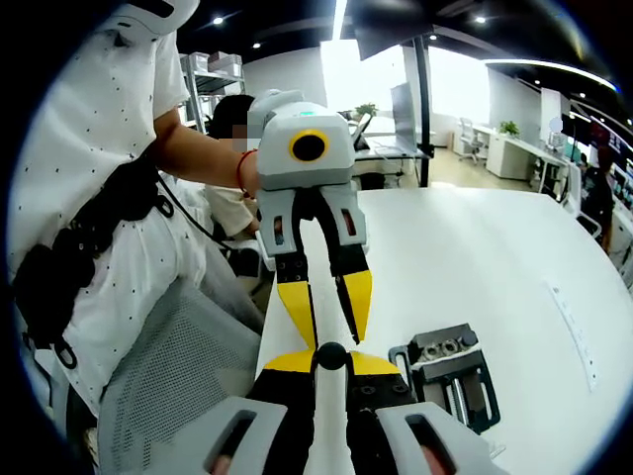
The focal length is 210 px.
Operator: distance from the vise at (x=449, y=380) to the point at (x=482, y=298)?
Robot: 184 mm.
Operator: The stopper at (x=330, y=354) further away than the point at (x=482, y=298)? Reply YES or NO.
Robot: NO.
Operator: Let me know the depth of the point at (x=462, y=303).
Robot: 292 mm.
